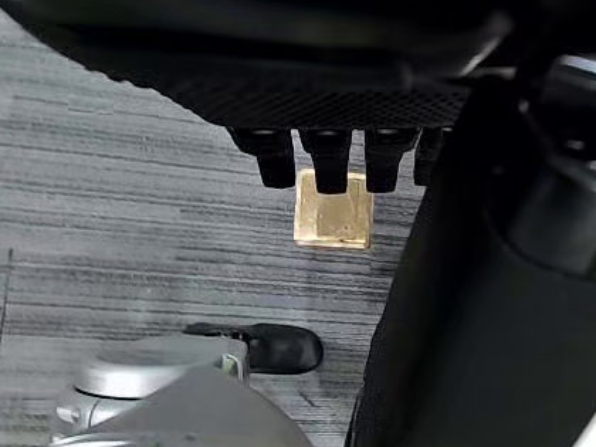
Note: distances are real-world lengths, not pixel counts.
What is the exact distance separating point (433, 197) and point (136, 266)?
0.643 meters

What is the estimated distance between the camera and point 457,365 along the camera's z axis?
0.189 feet

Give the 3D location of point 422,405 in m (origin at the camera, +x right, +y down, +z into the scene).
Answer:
(0.019, 0.029, 0.064)

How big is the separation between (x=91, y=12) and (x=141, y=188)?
0.638 meters

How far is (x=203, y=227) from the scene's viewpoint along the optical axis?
0.661m

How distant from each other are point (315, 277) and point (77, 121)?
40.7 cm

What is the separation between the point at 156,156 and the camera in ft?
2.214

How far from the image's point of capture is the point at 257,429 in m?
0.189

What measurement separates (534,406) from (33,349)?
710 millimetres

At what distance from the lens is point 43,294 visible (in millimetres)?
645

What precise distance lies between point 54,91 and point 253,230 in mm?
342

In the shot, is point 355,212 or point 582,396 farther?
point 355,212

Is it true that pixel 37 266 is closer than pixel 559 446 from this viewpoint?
No

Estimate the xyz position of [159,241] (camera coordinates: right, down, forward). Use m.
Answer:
(-0.195, 0.029, 0.657)

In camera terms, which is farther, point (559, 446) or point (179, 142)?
point (179, 142)

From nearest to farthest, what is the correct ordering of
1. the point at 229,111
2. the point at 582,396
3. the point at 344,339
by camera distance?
the point at 582,396
the point at 229,111
the point at 344,339

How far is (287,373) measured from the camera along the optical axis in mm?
626

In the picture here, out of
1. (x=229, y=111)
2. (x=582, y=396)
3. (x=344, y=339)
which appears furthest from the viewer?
(x=344, y=339)

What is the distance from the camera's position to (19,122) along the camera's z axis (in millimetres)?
680

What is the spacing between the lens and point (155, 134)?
680mm

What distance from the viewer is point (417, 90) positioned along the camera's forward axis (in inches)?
2.62

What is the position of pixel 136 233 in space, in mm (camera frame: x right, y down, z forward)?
(-225, 16, 658)

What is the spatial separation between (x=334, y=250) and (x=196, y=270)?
0.663 feet
